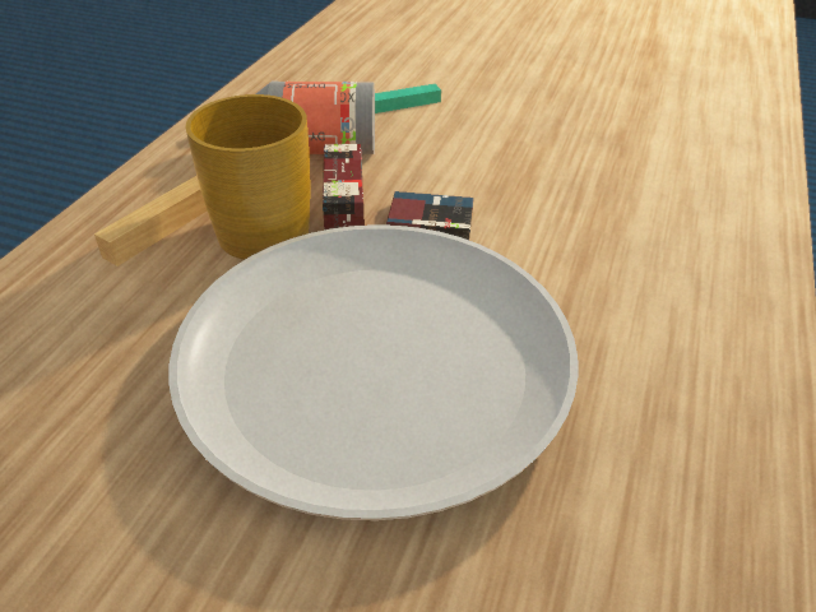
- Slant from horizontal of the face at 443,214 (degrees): 0°
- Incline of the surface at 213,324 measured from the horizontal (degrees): 34°
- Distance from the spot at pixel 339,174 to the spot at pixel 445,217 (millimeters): 94 mm
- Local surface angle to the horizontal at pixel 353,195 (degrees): 1°
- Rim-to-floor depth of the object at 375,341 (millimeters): 20 mm
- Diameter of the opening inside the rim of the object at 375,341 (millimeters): 244 mm
